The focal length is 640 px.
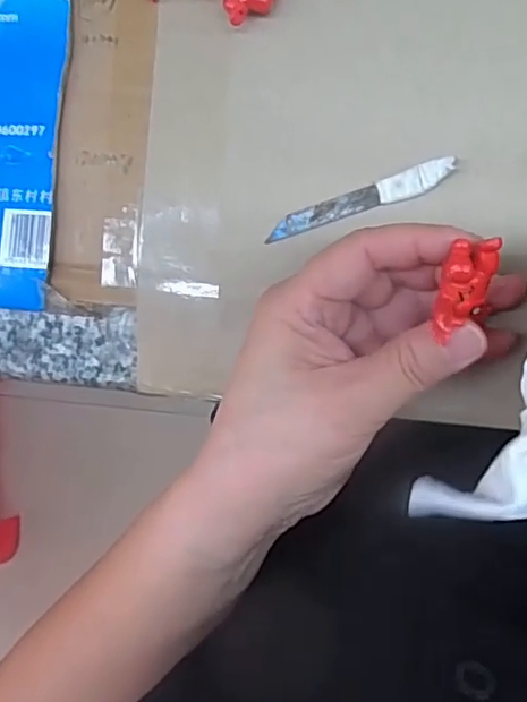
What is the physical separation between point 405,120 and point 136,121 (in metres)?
0.120

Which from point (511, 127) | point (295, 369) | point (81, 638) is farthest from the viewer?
point (81, 638)

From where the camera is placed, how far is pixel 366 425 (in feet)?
0.705

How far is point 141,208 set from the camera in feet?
0.935

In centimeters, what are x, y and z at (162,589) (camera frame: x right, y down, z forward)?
(-3.6, 8.7, 25.0)

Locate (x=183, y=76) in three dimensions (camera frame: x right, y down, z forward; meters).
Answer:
(-0.036, -0.122, 0.279)

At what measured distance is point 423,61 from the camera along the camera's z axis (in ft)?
0.823

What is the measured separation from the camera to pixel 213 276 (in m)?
0.279

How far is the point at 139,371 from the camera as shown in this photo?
0.976 feet

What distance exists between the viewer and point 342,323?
0.233 meters

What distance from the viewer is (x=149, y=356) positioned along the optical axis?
0.295 m

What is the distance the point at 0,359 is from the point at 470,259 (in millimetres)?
222

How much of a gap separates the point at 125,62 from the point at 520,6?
0.173 metres

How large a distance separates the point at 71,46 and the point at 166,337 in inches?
5.53

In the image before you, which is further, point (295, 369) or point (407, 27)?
point (407, 27)

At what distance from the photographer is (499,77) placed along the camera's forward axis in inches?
9.67

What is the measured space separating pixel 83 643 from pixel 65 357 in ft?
0.392

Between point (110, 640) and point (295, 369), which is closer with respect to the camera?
point (295, 369)

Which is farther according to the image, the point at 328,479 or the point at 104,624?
the point at 104,624

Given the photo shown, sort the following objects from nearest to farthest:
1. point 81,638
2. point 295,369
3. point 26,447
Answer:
point 295,369 → point 81,638 → point 26,447

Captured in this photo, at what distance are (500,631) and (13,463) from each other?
1097 mm

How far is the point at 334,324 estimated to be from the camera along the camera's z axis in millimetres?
230

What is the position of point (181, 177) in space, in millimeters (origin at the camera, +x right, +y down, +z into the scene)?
(-36, -77, 281)
